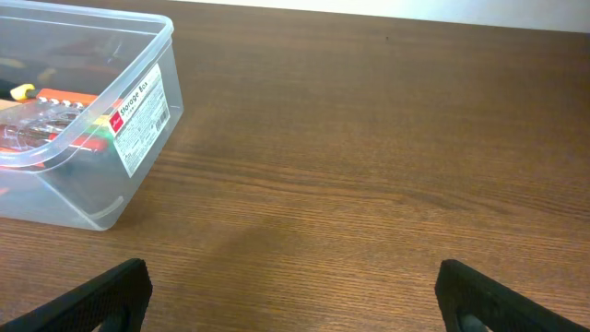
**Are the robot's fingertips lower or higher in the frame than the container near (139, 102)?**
The robot's fingertips are lower in the frame.

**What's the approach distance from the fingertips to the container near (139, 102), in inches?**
6.5 inches or so.

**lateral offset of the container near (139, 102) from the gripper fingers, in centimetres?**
Should be 12.4 centimetres left.

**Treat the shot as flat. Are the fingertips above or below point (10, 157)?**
The fingertips appear below point (10, 157) in the shot.

